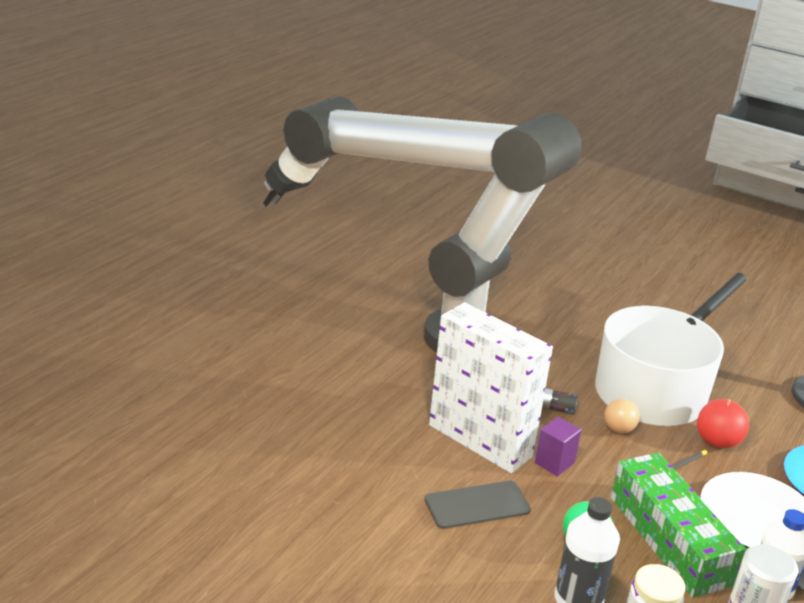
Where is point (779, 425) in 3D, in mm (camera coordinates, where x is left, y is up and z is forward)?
(-644, -211, 1790)

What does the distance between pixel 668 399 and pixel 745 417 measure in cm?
12.4

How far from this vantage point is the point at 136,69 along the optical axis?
304.3 cm

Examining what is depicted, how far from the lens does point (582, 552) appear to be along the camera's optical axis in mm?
1337

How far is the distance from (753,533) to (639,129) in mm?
1622

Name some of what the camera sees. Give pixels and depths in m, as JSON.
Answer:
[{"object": "phone", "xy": [476, 504], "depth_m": 1.549}, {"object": "box", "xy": [489, 386], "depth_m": 1.591}]

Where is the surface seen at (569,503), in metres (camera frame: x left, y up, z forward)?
(-0.253, -0.305, 1.578)

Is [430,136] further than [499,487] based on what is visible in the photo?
Yes

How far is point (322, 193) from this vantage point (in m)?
2.43

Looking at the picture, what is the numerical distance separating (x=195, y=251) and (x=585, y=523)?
3.653ft

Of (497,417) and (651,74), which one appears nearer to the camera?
(497,417)

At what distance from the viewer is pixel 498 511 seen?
5.053ft

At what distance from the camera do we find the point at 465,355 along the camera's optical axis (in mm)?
1603

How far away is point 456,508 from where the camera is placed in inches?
60.54

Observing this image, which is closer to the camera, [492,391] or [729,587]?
[729,587]

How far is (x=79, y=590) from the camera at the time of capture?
1362 mm

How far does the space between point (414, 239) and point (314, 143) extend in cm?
43.0

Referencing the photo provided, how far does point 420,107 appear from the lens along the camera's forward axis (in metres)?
2.95
